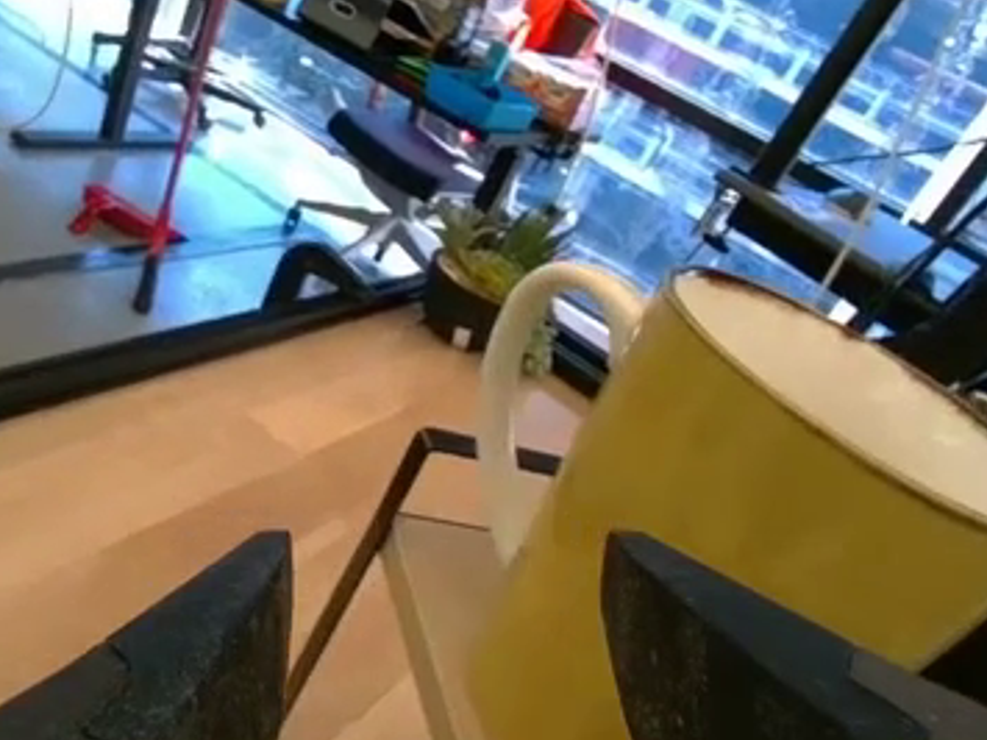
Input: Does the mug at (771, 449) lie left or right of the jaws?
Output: right
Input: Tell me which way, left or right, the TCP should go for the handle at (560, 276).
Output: right
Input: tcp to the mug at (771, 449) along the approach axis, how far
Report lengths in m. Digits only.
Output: 0.047
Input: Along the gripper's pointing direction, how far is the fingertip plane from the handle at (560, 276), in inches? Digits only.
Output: 4.9
